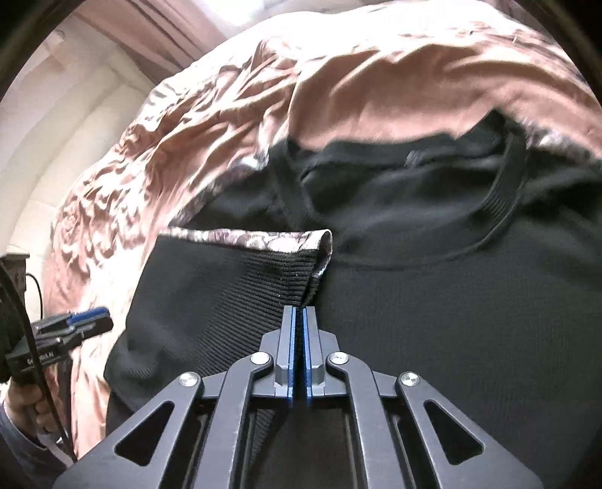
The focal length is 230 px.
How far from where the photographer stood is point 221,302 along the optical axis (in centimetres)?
15.8

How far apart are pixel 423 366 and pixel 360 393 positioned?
0.064m

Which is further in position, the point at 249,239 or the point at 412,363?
the point at 249,239

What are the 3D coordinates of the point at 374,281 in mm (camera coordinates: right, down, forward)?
(42, 16, 129)

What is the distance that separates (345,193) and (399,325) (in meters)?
0.092

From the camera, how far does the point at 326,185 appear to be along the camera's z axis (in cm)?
16.2

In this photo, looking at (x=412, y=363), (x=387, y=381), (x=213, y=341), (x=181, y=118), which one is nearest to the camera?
(x=387, y=381)

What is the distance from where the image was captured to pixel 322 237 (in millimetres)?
141

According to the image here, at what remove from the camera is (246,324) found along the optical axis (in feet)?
0.468

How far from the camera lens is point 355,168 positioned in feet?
0.516

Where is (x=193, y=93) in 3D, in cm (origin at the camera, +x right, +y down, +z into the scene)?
(-25.6, -38.9, 44.9)

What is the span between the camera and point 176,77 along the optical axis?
659mm

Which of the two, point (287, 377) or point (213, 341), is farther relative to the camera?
point (213, 341)

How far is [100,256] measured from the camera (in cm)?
44.0

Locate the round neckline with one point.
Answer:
(500,210)

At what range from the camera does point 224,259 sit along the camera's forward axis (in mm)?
169

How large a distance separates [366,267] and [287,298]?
48 mm

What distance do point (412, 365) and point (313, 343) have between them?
2.35 inches
